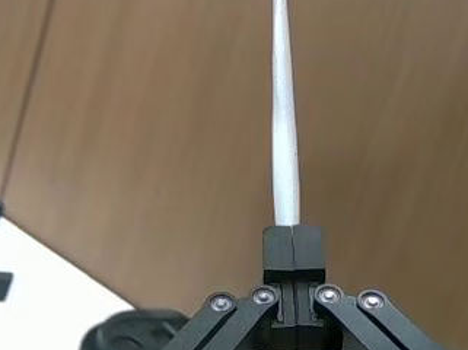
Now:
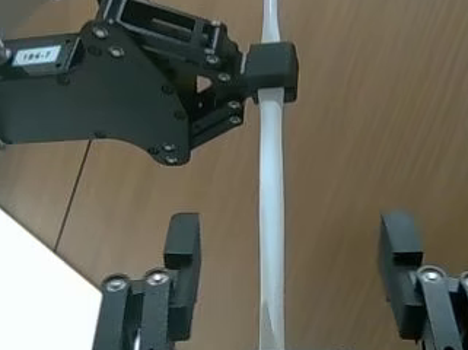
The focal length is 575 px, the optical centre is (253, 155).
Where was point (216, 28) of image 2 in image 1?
moved
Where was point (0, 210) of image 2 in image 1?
out of view
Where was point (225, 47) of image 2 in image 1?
moved
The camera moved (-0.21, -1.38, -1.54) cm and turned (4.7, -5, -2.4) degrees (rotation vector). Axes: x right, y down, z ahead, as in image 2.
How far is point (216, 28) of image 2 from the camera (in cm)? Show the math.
In image 1: it moved, so can't triangulate
Depth ≈ 23.2 cm
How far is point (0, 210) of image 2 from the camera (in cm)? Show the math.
In image 1: out of view, so can't triangulate
Depth ≈ 100.1 cm
